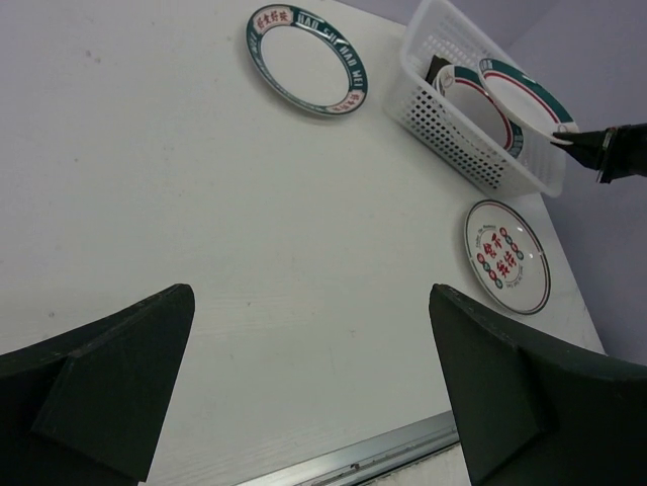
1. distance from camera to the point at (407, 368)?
48.3 centimeters
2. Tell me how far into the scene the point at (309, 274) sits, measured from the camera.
46.2 centimeters
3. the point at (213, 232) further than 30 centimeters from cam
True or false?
True
